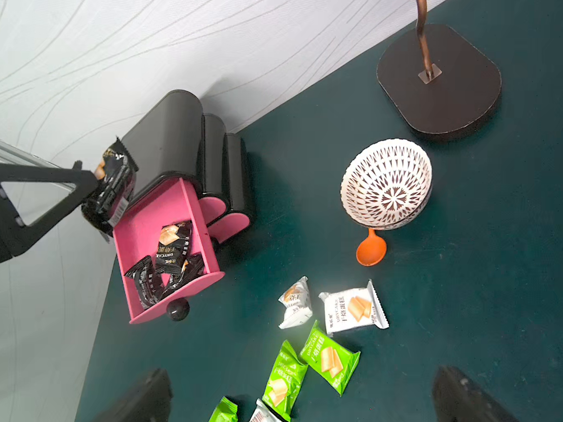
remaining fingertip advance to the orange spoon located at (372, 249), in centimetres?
26.5 cm
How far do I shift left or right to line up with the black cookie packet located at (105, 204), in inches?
6.5 in left
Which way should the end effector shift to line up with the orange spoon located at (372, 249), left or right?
right
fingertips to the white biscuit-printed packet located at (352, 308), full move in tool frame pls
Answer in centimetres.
7.3 cm right, 15.7 cm down and 21.7 cm forward
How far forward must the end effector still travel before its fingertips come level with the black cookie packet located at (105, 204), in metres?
0.162 m
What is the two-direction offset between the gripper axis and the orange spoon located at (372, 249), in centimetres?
10.3 cm right and 10.3 cm down
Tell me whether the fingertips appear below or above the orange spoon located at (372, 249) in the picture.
below
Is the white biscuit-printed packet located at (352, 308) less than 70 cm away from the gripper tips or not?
yes
